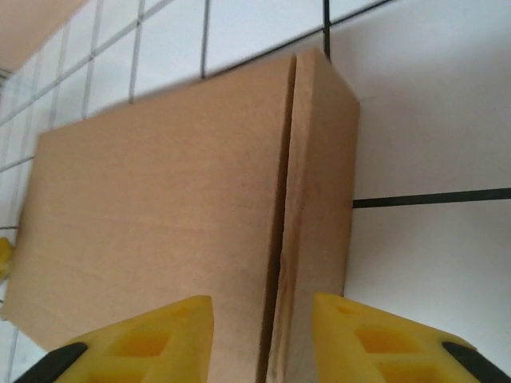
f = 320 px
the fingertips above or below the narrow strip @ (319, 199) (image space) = below
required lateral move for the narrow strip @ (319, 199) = right
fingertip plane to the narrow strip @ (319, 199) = 0.04 metres
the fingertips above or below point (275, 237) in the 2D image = below
